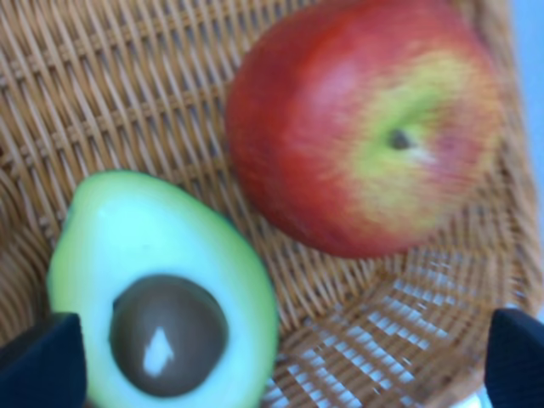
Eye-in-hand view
The lateral offset of the apple from the gripper fingertips is 0.7 inches right.
Moving straight along its axis, the tool tip reaches the level of the apple after 1.0 inches.
To face the apple head-on, the arm should shift in its camera frame up.
